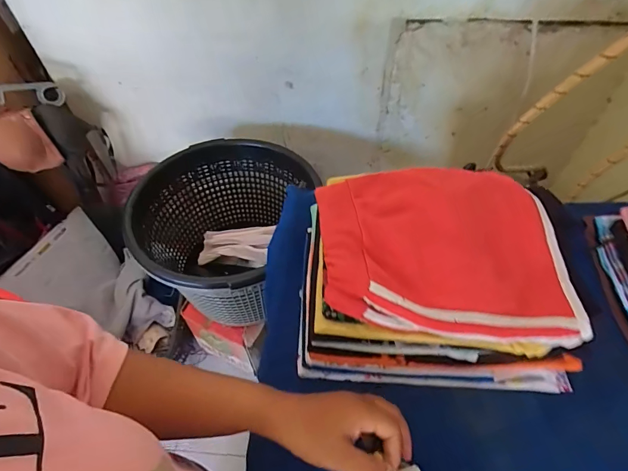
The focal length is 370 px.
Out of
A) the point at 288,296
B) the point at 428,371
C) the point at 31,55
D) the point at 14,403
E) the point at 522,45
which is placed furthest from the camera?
the point at 31,55

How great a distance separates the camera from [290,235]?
0.603 metres

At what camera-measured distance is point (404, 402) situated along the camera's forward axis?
19.00 inches

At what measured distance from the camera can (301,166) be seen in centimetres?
107.1

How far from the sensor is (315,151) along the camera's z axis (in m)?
1.309

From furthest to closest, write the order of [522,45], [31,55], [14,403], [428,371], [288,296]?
[31,55] > [522,45] > [288,296] > [428,371] > [14,403]

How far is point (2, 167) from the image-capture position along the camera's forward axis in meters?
1.093

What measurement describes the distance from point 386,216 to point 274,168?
74.1 centimetres

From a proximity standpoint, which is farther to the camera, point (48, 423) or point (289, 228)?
point (289, 228)

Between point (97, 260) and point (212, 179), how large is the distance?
0.570 m

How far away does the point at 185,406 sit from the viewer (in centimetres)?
33.0

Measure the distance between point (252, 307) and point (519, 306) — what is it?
0.731 m

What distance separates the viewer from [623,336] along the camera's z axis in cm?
50.4

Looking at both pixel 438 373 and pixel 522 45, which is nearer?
pixel 438 373

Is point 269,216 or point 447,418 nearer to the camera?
point 447,418

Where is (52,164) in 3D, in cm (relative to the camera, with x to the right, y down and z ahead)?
(-81.8, -22.1, 117.0)

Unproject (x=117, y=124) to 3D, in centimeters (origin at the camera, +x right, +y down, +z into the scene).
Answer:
(-69.4, -39.3, 132.3)

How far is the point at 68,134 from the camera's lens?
118.2 centimetres

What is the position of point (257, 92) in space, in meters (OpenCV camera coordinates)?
(-0.179, -0.455, 1.189)

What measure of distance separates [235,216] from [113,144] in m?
0.550

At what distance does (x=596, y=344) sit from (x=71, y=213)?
1.460m

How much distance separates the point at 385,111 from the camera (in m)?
1.168

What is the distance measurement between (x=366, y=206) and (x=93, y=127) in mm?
1209
